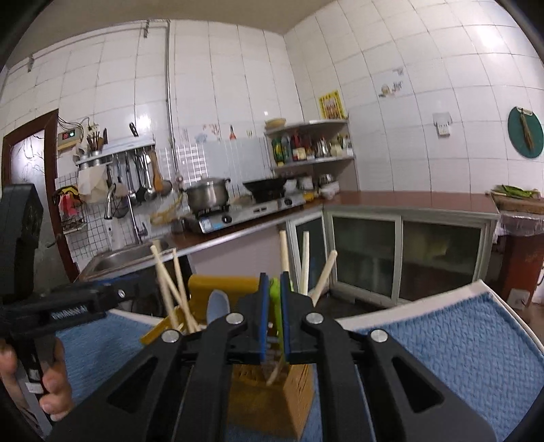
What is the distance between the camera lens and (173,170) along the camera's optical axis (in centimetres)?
133.6

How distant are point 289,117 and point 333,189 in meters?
0.86

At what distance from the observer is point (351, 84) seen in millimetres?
1431

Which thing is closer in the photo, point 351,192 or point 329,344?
point 329,344

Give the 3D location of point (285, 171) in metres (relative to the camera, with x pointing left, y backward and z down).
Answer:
(-0.119, -1.850, -0.469)

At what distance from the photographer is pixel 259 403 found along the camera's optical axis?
4.55 inches

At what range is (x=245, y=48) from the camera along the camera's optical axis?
5.013ft

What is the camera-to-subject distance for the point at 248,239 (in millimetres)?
1147

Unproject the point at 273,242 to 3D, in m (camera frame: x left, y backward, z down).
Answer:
(-0.008, -1.260, 0.117)

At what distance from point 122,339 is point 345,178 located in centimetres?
192.7

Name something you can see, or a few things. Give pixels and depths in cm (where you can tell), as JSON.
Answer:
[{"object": "towel", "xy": [442, 340]}, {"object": "brown counter", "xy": [408, 200]}, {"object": "sink", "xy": [126, 255], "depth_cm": 93.2}, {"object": "pot", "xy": [207, 193], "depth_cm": 111.5}, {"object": "frog utensil", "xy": [274, 289], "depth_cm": 11.8}, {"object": "yellow perforated utensil holder", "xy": [221, 284], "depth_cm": 19.6}]

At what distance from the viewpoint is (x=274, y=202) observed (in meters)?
1.24

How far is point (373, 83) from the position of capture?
127.2 centimetres

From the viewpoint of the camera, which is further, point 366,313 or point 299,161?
point 299,161

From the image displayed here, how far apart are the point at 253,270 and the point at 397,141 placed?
1.40 metres

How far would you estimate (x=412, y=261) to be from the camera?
971mm

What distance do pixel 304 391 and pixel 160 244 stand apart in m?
1.09

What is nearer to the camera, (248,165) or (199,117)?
(199,117)
